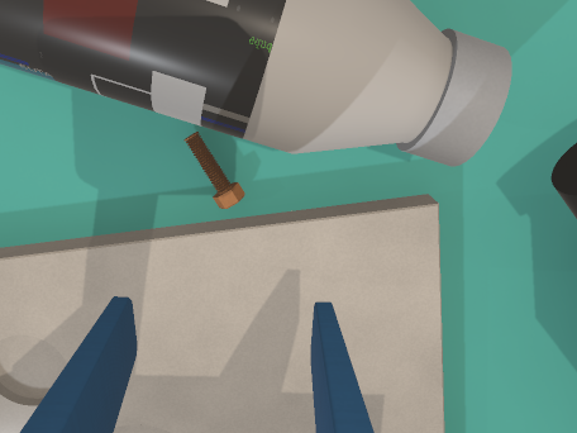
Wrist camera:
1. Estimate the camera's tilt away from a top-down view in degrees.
19
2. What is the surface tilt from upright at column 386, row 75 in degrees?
67
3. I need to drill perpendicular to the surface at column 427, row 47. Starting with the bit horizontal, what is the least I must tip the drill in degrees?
50
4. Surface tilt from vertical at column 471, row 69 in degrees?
61
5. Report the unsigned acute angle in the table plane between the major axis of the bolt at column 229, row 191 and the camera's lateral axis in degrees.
60
